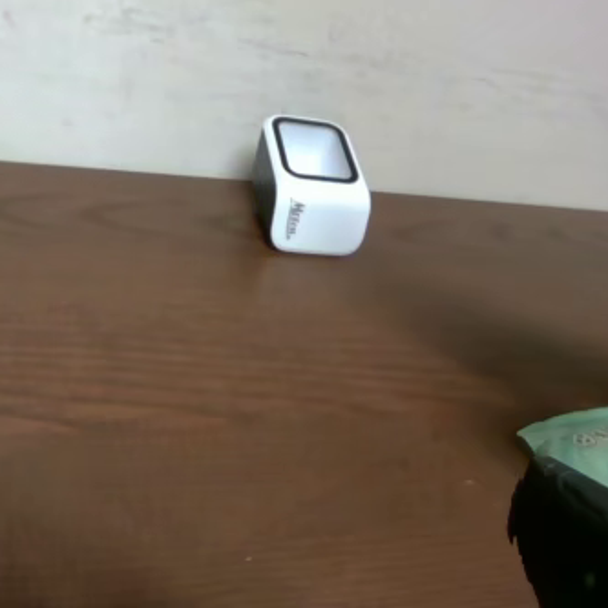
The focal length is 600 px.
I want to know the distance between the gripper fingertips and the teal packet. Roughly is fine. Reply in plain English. My estimate: 34 centimetres.
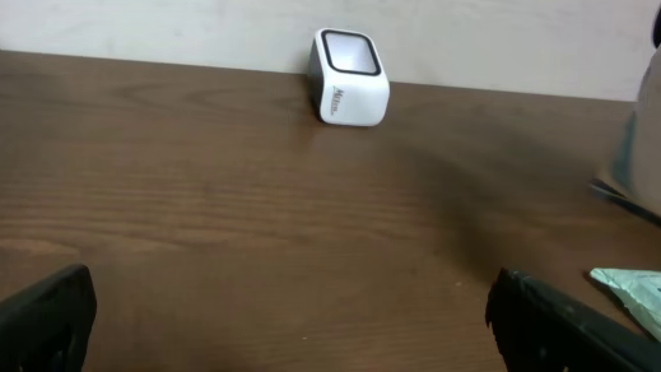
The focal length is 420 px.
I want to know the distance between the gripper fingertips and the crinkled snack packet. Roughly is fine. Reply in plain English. My estimate: 40 centimetres.
